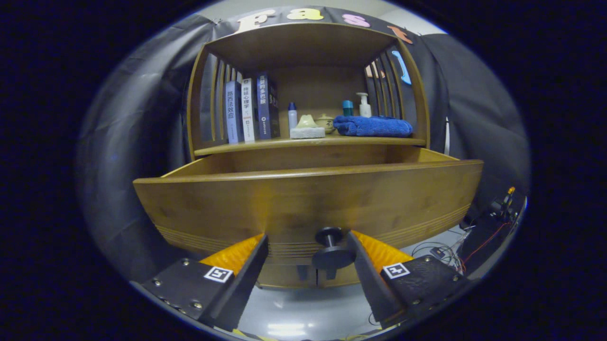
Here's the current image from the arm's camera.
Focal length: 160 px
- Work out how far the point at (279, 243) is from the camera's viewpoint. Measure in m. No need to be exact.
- 0.14m
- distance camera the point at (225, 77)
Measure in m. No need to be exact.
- 0.35m
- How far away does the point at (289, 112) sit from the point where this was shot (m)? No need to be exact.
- 0.49m
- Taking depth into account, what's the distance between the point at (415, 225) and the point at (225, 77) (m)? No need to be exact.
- 0.63m
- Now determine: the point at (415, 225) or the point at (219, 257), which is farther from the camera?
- the point at (415, 225)
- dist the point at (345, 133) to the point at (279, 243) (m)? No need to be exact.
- 0.32m
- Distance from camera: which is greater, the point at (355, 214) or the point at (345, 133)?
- the point at (345, 133)
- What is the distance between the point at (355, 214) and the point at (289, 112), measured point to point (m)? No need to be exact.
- 0.47m
